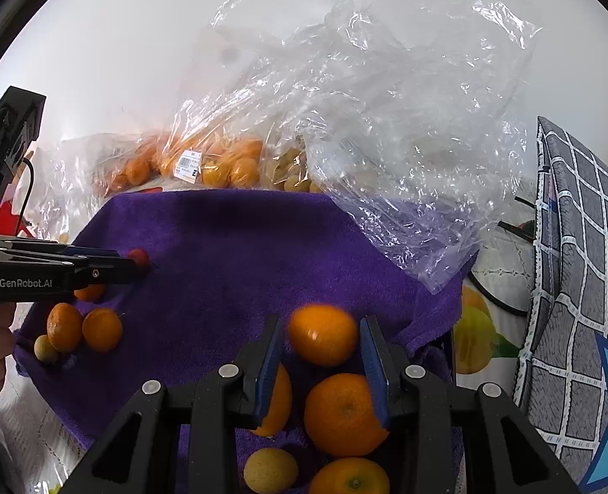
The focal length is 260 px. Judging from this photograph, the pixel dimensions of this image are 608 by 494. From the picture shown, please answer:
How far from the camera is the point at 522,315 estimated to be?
13.0cm

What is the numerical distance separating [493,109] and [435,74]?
0.042 metres

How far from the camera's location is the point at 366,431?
0.269ft

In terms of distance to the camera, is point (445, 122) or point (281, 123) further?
point (281, 123)

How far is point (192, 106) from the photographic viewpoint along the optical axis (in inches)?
11.63

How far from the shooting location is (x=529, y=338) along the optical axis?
0.333 feet

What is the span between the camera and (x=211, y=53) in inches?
10.29

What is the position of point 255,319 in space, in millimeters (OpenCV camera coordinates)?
(-30, 44, 153)

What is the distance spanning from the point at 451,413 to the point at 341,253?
0.130 metres

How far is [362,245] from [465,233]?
0.067m

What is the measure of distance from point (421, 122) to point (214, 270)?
7.18 inches

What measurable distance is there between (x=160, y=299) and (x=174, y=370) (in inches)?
2.39

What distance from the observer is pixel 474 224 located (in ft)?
0.392

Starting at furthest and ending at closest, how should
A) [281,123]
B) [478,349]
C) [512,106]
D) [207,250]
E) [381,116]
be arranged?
[281,123], [207,250], [381,116], [478,349], [512,106]

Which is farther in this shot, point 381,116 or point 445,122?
point 381,116

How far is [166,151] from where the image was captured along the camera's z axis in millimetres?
318

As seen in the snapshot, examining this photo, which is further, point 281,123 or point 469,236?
point 281,123

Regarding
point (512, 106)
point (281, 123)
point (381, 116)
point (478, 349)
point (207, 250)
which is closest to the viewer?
point (512, 106)

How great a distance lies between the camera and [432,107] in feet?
0.452

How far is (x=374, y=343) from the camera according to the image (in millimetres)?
91

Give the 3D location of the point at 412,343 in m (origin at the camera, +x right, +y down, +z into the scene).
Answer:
(0.045, 0.040, 0.096)

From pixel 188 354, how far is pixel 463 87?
22.6cm

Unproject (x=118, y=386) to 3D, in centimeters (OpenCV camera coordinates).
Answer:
(-12.7, 9.1, 12.3)
